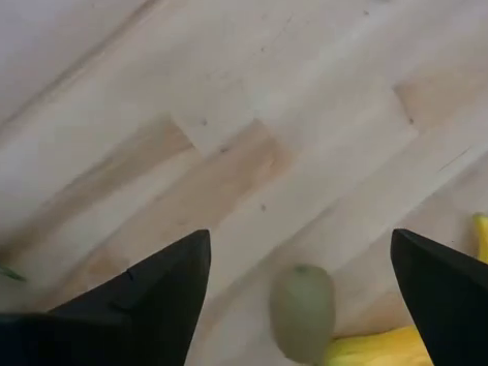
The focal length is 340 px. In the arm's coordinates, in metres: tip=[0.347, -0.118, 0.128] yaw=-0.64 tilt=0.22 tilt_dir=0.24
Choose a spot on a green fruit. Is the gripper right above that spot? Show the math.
Green fruit: pixel (303, 288)
Where the gripper would land: (261, 176)
Error right in the picture ≈ 0.023 m
Error up in the picture ≈ -0.071 m
Picture right, in the arm's axes = (cos(yaw), sin(yaw)) = (cos(-0.64), sin(-0.64)) = (0.802, -0.597)
Picture up, in the arm's axes = (-sin(yaw), cos(yaw)) = (0.597, 0.802)
Move = error right × picture right + error up × picture up = 0.023 × (0.802, -0.597) + (-0.071) × (0.597, 0.802) = (-0.024, -0.071) m
New position = tip + move = (0.347, -0.118) + (-0.024, -0.071) = (0.323, -0.189) m
Distance to move = √((-0.024)² + (-0.071)²) = 0.075 m
Lined up (within 0.02 m)? 0.075 ≥ 0.02, so no
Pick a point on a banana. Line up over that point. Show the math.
Banana: pixel (392, 348)
Where the gripper would land: (261, 176)
Error right in the picture ≈ 0.097 m
Error up in the picture ≈ -0.134 m
Picture right, in the arm's axes = (cos(yaw), sin(yaw)) = (cos(-0.64), sin(-0.64)) = (0.802, -0.597)
Picture up, in the arm's axes = (-sin(yaw), cos(yaw)) = (0.597, 0.802)
Move = error right × picture right + error up × picture up = 0.097 × (0.802, -0.597) + (-0.134) × (0.597, 0.802) = (-0.002, -0.165) m
New position = tip + move = (0.347, -0.118) + (-0.002, -0.165) = (0.345, -0.283) m
Distance to move = √((-0.002)² + (-0.165)²) = 0.165 m
Lined up before the move (within 0.02 m)? 0.165 ≥ 0.02, so no
